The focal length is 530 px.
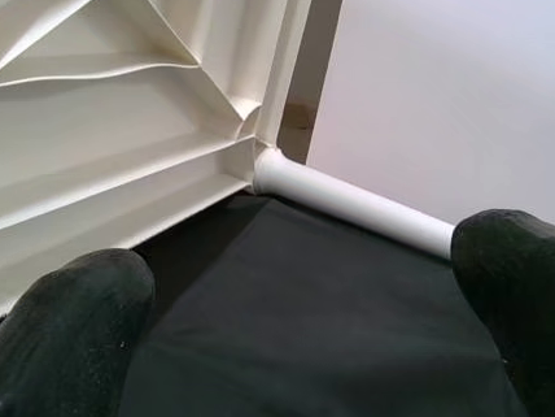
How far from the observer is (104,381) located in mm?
75

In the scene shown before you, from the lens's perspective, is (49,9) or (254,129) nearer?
(49,9)

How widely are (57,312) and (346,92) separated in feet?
1.558

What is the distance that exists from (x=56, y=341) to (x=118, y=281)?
0.017 m

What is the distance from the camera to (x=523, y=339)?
8.0cm

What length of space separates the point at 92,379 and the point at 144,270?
2.9 cm

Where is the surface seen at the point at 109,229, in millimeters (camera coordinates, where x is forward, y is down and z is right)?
(279, 11, -90)

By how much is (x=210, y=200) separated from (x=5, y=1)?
19.6 cm

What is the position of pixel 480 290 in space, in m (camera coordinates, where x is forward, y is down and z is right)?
(0.094, 0.014, 0.036)

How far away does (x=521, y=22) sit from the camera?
490 mm

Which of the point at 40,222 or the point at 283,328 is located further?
the point at 283,328

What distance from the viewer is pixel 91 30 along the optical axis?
0.760 ft

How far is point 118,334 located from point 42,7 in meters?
0.165

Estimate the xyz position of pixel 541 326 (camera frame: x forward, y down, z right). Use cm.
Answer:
(7.5, 1.7, 3.7)

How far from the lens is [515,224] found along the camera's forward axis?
9.0 cm

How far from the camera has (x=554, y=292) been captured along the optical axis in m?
0.074

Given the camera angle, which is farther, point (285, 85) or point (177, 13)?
point (285, 85)

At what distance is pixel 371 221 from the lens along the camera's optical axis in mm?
509

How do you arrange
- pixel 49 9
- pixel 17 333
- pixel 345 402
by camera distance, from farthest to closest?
pixel 345 402 > pixel 49 9 > pixel 17 333

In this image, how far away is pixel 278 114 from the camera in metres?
0.383

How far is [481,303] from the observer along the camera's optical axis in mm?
94

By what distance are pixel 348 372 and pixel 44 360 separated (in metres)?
0.278

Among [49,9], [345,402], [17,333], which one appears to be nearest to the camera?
[17,333]
